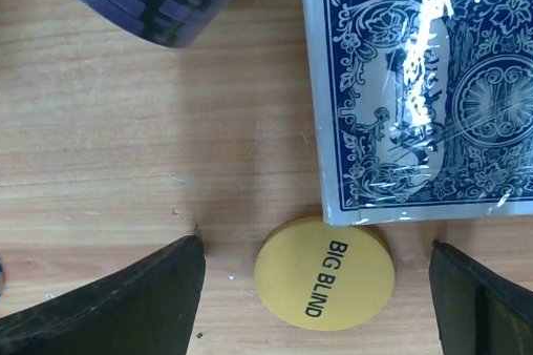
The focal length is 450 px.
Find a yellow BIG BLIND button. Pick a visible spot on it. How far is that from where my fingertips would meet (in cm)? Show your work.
Where the fingertips would meet: pixel (314, 248), depth ≈ 14.9 cm
Yellow BIG BLIND button: pixel (322, 270), depth ≈ 15.1 cm
Ahead = object depth - fingertip depth = 15.1 - 14.9 = 0.2 cm
Right of the fingertips ≈ 0.3 cm
Down from the fingertips ≈ 0.8 cm
Straight-line distance = √(ahead² + right² + down²) = √(0.2² + 0.3² + 0.8²) = 0.9 cm
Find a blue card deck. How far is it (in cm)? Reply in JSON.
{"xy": [508, 60], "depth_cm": 10.1}
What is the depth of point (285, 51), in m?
0.119
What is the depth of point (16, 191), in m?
0.142
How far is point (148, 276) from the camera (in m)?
0.107
